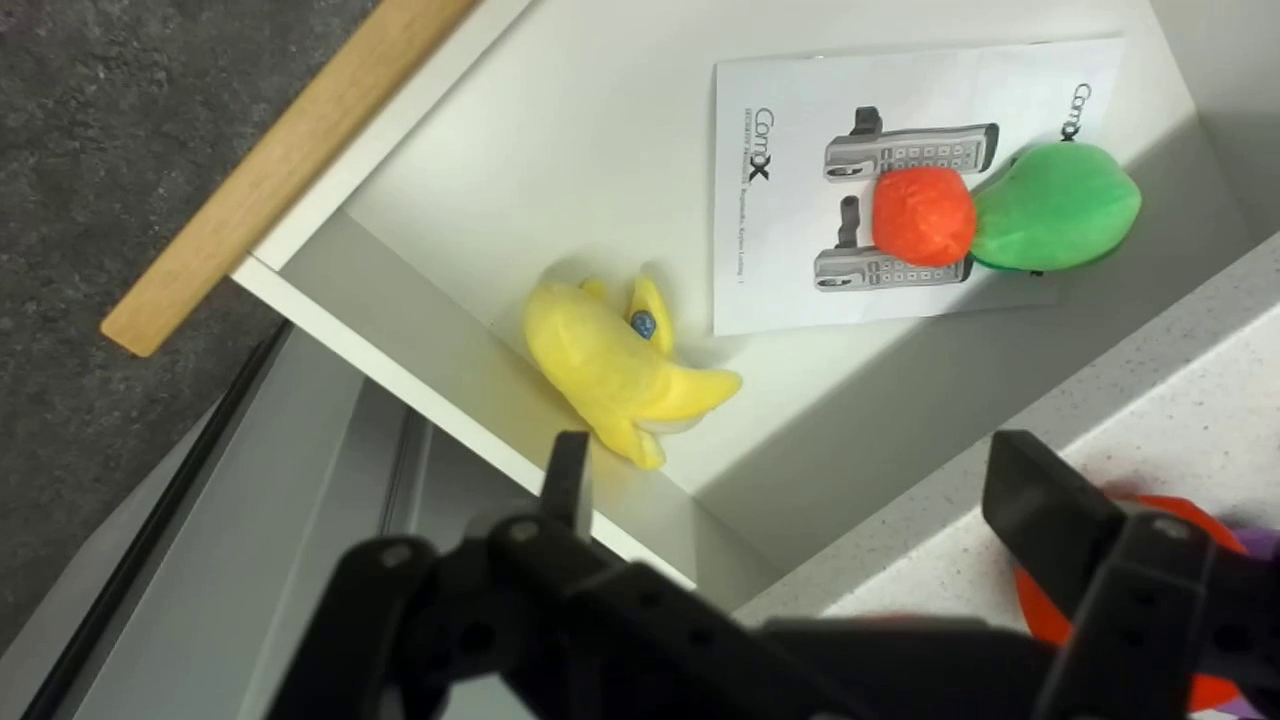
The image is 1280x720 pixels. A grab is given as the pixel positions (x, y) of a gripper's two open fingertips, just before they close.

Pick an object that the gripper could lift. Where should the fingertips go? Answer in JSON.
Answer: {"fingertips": [[858, 275], [984, 143]]}

